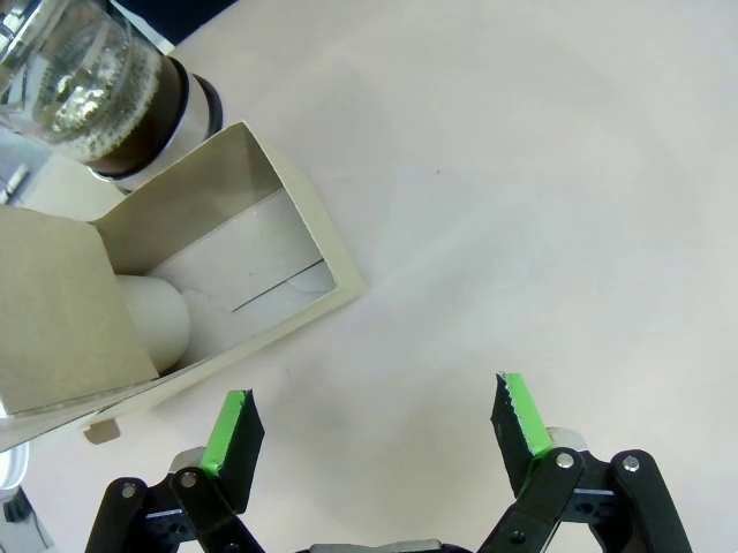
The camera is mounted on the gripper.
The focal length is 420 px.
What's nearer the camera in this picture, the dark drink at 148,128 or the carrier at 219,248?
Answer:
the dark drink
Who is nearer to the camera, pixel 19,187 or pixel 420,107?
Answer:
pixel 420,107
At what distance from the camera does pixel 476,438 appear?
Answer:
22.5 centimeters
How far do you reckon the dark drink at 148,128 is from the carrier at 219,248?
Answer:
8.9 centimeters
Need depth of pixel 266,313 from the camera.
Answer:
24.9 centimeters
